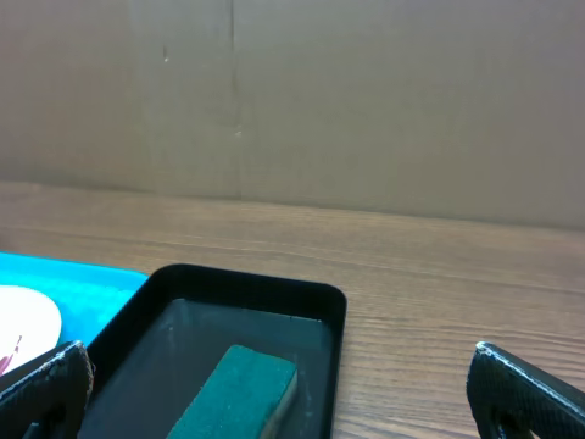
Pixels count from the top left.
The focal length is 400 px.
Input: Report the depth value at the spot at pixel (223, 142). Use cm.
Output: 60.5 cm.
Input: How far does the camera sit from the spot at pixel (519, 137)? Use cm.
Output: 53.4 cm.
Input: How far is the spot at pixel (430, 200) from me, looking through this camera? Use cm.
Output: 59.6 cm.
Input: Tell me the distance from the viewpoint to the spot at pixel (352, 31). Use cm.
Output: 50.5 cm.
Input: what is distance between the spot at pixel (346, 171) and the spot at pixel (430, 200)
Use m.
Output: 0.132 m.
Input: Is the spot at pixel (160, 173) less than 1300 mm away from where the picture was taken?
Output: Yes.
